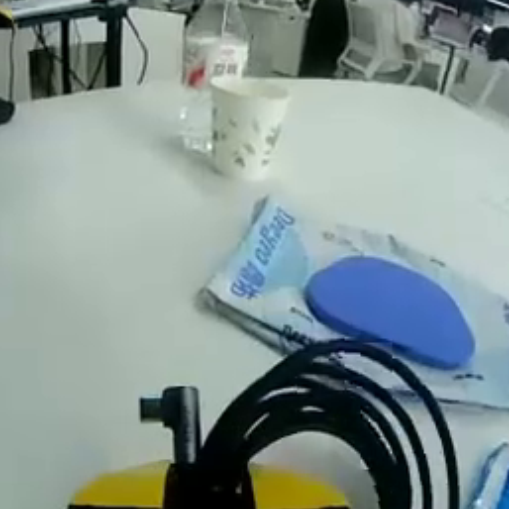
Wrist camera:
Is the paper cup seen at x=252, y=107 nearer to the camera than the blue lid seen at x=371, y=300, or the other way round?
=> The blue lid
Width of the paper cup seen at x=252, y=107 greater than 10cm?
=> No
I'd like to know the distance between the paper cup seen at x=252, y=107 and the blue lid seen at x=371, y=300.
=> 7.2in
